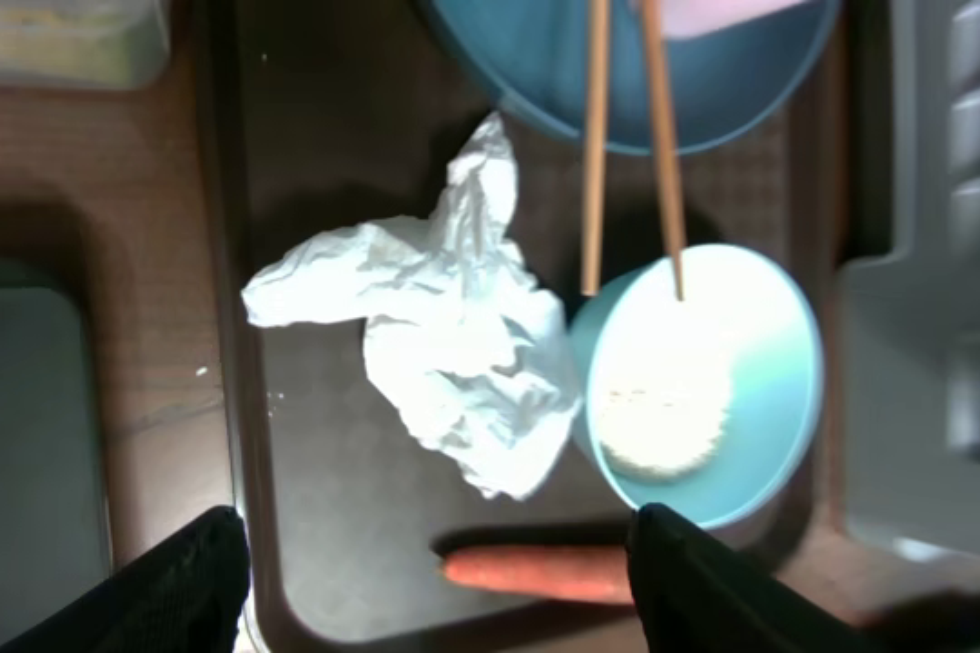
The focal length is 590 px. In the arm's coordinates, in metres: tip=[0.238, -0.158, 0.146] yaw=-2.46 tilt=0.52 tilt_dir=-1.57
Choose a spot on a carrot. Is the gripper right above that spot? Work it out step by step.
Carrot: pixel (556, 572)
Going straight down, the gripper lands at: (304, 388)
Offset right in the image ≈ 0.107 m
Offset up in the image ≈ -0.084 m
Image right, in the arm's axes = (cos(yaw), sin(yaw)) = (cos(-2.46), sin(-2.46)) = (-0.777, -0.630)
Image up, in the arm's axes = (-sin(yaw), cos(yaw)) = (0.630, -0.777)
Move = offset right · image right + offset up · image up = 0.107 · (-0.777, -0.630) + (-0.084) · (0.630, -0.777) = (-0.136, -0.002) m
Goal = tip + move = (0.238, -0.158) + (-0.136, -0.002) = (0.102, -0.160) m
Distance to move = √((-0.136)² + (-0.002)²) = 0.136 m
Lined up (within 0.02 m)? 0.136 ≥ 0.02, so no
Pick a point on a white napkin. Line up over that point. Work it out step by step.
White napkin: pixel (467, 347)
Going straight down, the gripper lands at: (304, 388)
Offset right in the image ≈ 0.057 m
Offset up in the image ≈ 0.018 m
Image right, in the arm's axes = (cos(yaw), sin(yaw)) = (cos(-2.46), sin(-2.46)) = (-0.777, -0.630)
Image up, in the arm's axes = (-sin(yaw), cos(yaw)) = (0.630, -0.777)
Move = offset right · image right + offset up · image up = 0.057 · (-0.777, -0.630) + 0.018 · (0.630, -0.777) = (-0.033, -0.050) m
Goal = tip + move = (0.238, -0.158) + (-0.033, -0.050) = (0.205, -0.208) m
Distance to move = √((-0.033)² + (-0.050)²) = 0.060 m
Lined up to begin with (within 0.02 m)? 0.060 ≥ 0.02, so no
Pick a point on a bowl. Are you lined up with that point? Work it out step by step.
Bowl: pixel (757, 316)
Going straight down, the gripper lands at: (304, 388)
Offset right in the image ≈ 0.198 m
Offset up in the image ≈ 0.030 m
Image right, in the arm's axes = (cos(yaw), sin(yaw)) = (cos(-2.46), sin(-2.46)) = (-0.777, -0.630)
Image up, in the arm's axes = (-sin(yaw), cos(yaw)) = (0.630, -0.777)
Move = offset right · image right + offset up · image up = 0.198 · (-0.777, -0.630) + 0.030 · (0.630, -0.777) = (-0.135, -0.148) m
Goal = tip + move = (0.238, -0.158) + (-0.135, -0.148) = (0.103, -0.306) m
Distance to move = √((-0.135)² + (-0.148)²) = 0.200 m
Lined up (within 0.02 m)? 0.200 ≥ 0.02, so no
